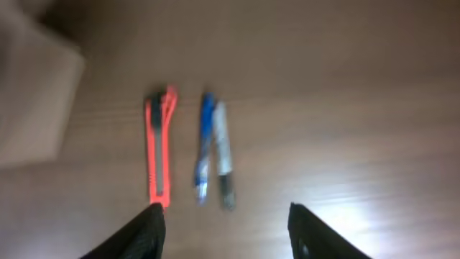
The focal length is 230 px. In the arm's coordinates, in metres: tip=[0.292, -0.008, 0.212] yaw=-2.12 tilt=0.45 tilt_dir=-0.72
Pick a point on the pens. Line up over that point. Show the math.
Pens: at (223, 147)
Where the gripper would land: (215, 157)
Error right in the picture ≈ 0.011 m
Error up in the picture ≈ 0.013 m
Picture right, in the arm's axes = (cos(yaw), sin(yaw)) = (cos(-2.12), sin(-2.12)) = (-0.522, -0.853)
Picture up, in the arm's axes = (-sin(yaw), cos(yaw)) = (0.853, -0.522)
Move = error right * picture right + error up * picture up = 0.011 * (-0.522, -0.853) + 0.013 * (0.853, -0.522) = (0.005, -0.016) m
Target = tip + move = (0.292, -0.008) + (0.005, -0.016) = (0.297, -0.024) m
Distance to move = sqrt(0.005^2 + (-0.016)^2) = 0.017 m
Already lined up (within 0.02 m)? 0.017 < 0.02, so yes
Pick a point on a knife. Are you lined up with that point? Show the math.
Knife: at (158, 155)
Where the gripper would land: (215, 157)
Error right in the picture ≈ -0.074 m
Error up in the picture ≈ 0.003 m
Picture right, in the arm's axes = (cos(yaw), sin(yaw)) = (cos(-2.12), sin(-2.12)) = (-0.522, -0.853)
Picture up, in the arm's axes = (-sin(yaw), cos(yaw)) = (0.853, -0.522)
Move = error right * picture right + error up * picture up = -0.074 * (-0.522, -0.853) + 0.003 * (0.853, -0.522) = (0.041, 0.062) m
Target = tip + move = (0.292, -0.008) + (0.041, 0.062) = (0.333, 0.054) m
Distance to move = sqrt(0.041^2 + 0.062^2) = 0.074 m
Lined up (within 0.02 m)? 0.074 >= 0.02, so no
